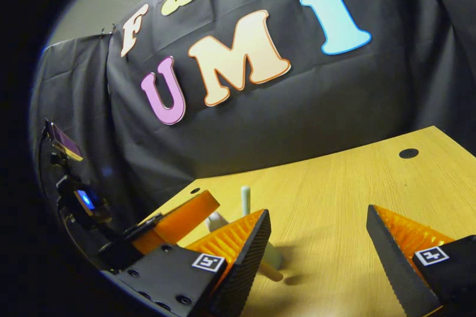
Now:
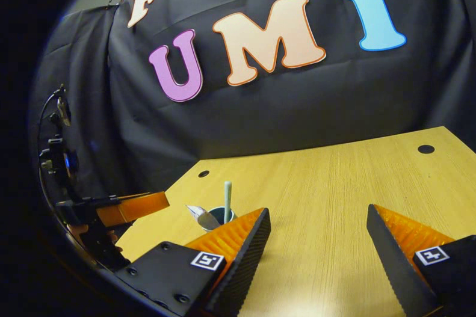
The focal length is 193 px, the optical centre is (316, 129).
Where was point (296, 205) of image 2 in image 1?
[272, 216]
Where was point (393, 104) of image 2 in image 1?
[369, 104]
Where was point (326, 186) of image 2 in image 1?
[305, 195]
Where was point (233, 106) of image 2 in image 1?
[214, 125]
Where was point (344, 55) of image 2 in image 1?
[308, 63]
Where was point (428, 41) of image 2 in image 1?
[397, 34]
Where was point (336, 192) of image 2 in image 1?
[314, 199]
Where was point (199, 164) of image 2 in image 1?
[194, 183]
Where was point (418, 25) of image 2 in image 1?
[383, 19]
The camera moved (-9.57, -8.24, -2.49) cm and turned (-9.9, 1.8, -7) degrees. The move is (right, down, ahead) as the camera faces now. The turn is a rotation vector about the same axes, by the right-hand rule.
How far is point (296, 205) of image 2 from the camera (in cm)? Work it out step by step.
Match in image 1: (272, 216)
Lens distortion: too large to triangulate
Estimated depth ≈ 49.8 cm
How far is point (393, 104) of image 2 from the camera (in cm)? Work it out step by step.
Match in image 1: (369, 104)
Lens distortion: too large to triangulate
Estimated depth ≈ 63.6 cm
